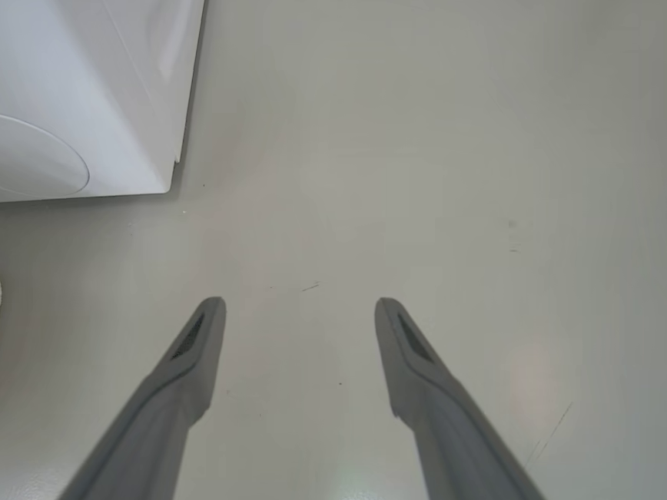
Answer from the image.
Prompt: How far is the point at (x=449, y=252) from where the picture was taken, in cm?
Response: ~32.7cm

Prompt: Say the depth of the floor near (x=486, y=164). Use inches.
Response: ~14.4in

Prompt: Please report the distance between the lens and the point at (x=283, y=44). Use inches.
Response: ~17.2in

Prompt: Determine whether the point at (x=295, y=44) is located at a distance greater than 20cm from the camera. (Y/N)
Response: Y

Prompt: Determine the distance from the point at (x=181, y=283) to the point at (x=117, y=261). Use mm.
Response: ~66mm

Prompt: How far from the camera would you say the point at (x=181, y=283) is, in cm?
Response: ~30.8cm

